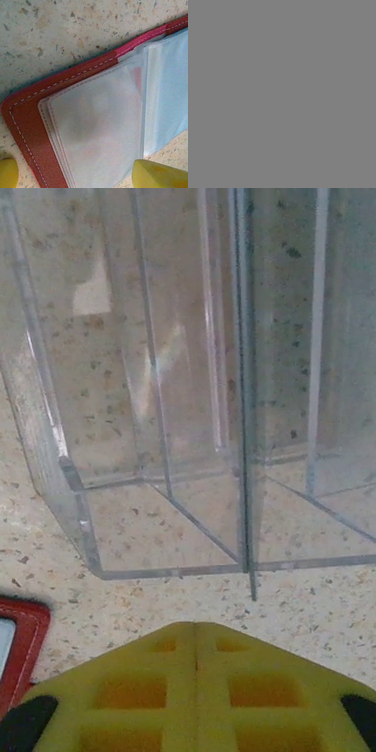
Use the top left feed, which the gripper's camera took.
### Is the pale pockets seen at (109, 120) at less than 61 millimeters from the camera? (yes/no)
no

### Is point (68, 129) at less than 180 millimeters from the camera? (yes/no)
yes

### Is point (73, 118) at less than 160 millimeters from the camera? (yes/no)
yes

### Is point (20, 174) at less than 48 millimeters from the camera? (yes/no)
no

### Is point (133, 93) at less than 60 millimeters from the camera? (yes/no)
no

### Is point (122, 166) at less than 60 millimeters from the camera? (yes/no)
no

